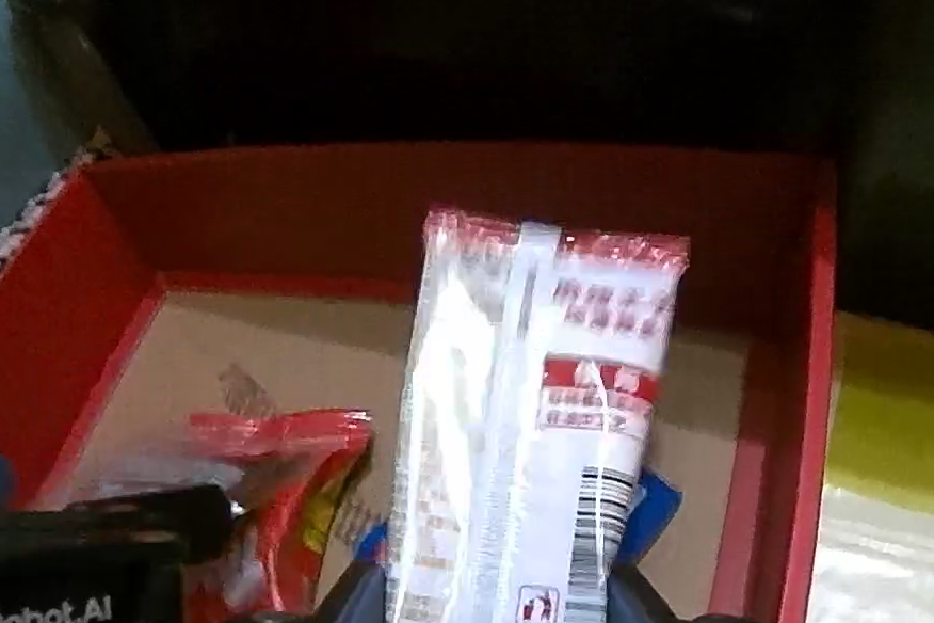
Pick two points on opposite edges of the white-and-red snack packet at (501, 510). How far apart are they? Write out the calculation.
Physical span: about 4.2 cm
Edge pixels: (395, 497), (622, 525)
Apparent span = sqrt((622 - 395)^2 + (525 - 497)^2) = 229 px
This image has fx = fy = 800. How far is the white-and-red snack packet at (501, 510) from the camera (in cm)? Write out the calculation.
Distance from the camera = focal length * physical span / apparent span = 800 * 4.2 / 229 = 14.7 cm
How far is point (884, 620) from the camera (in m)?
0.19
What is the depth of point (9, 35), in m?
0.26
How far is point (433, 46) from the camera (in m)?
0.21
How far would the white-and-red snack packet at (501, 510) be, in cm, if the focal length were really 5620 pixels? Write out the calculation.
Distance from the camera = focal length * physical span / apparent span = 5620 * 4.2 / 229 = 103.1 cm
